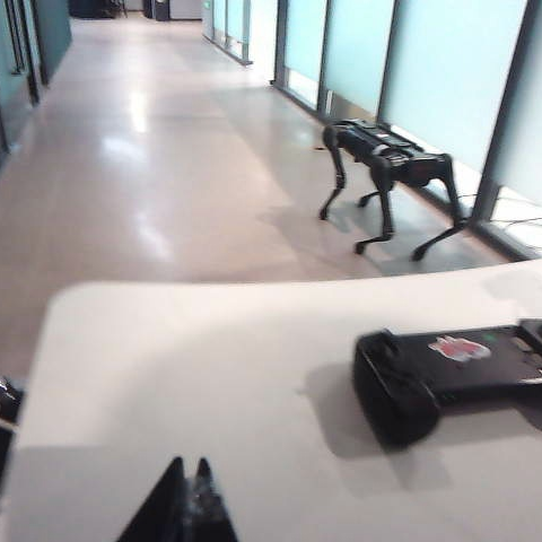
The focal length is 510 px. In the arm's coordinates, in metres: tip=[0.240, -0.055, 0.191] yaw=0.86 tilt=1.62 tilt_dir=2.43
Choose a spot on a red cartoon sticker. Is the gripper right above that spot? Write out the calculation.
Red cartoon sticker: at (457, 349)
Where the gripper would land: below the picture
Gap right in the picture ≈ 0.202 m
Gap up in the picture ≈ 0.317 m
Picture right, in the arm's axes = (cos(yaw), sin(yaw)) = (cos(0.86), sin(0.86)) = (0.652, 0.758)
Picture up, in the arm's axes = (-sin(yaw), cos(yaw)) = (-0.758, 0.652)
Move = gap right × picture right + gap up × picture up = 0.202 × (0.652, 0.758) + 0.317 × (-0.758, 0.652) = (-0.109, 0.360) m
Goal = tip + move = (0.240, -0.055) + (-0.109, 0.360) = (0.131, 0.305) m
Length of the move = √((-0.109)² + 0.360²) = 0.376 m
Lined up (within 0.02 m)? 0.376 ≥ 0.02, so no
